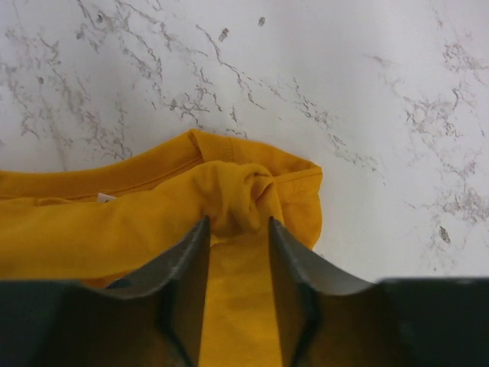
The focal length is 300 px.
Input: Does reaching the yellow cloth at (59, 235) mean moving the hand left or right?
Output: Left.
